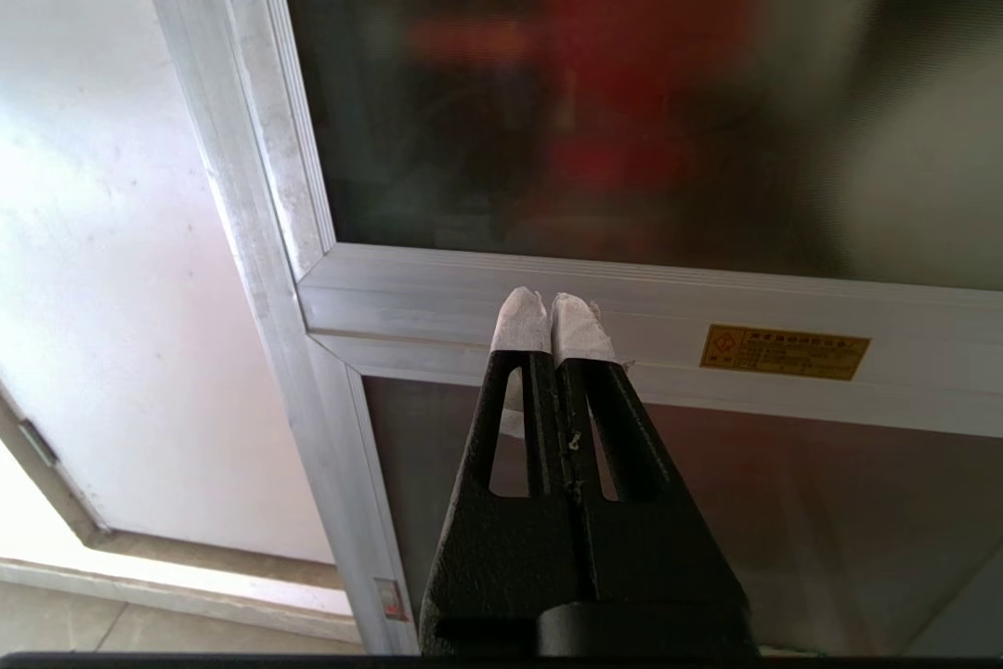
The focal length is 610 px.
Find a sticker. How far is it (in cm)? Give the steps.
Position in the image: (776, 351)
Endpoints: (704, 344), (861, 359)
Size in the image = √((861 − 704)² + (359 − 344)²) = 158 px
True size ≈ 8.8 cm
Distance = focal length × true size ÷ size in the image = 610 × 8.8 ÷ 158 = 34.0 cm
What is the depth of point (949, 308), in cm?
31.9
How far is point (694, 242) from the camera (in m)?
0.325
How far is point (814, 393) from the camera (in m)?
0.366
